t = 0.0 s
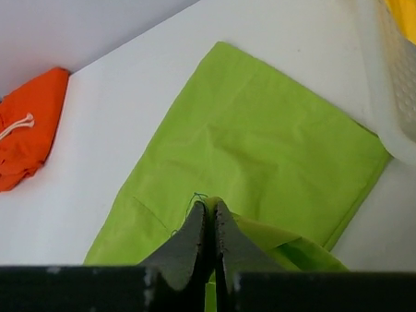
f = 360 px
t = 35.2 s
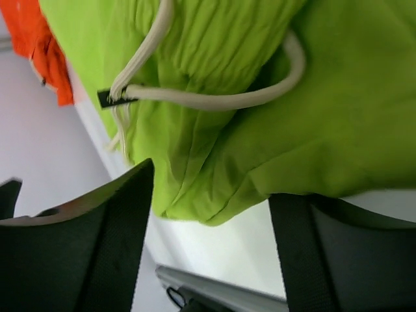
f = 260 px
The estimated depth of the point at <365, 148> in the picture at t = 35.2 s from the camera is 4.1 in.
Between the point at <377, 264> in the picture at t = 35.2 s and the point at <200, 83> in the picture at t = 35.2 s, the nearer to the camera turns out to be the point at <377, 264> in the picture at t = 35.2 s.
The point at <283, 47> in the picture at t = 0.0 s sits 18.6 in from the camera.
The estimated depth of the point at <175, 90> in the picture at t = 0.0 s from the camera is 23.0 in.
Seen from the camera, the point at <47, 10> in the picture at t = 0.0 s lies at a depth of 26.7 in.
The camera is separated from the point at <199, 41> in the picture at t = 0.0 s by 23.2 in.
